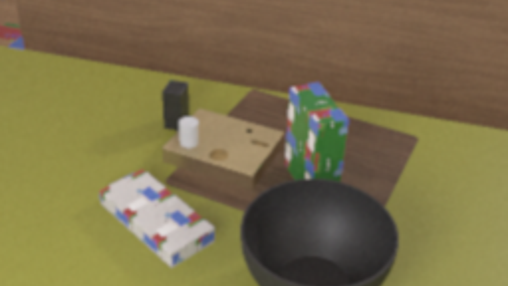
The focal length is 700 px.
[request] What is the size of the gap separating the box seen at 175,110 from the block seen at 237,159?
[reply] 1.1 cm
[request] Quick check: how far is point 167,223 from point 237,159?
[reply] 13.1 cm
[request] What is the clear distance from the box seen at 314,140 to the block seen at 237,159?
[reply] 1.7 cm
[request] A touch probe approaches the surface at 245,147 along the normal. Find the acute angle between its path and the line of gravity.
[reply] 1 degree
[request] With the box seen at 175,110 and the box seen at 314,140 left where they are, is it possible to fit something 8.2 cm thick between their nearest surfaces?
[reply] yes
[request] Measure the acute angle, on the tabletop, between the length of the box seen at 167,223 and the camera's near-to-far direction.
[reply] 44 degrees
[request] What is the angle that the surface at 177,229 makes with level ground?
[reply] 0 degrees
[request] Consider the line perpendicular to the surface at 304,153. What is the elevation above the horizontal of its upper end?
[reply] 0 degrees
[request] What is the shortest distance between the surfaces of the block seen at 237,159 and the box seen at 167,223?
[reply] 4.3 cm
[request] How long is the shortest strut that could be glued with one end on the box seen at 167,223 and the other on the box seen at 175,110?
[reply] 10.9 cm
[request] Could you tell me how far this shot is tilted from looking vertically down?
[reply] 53 degrees
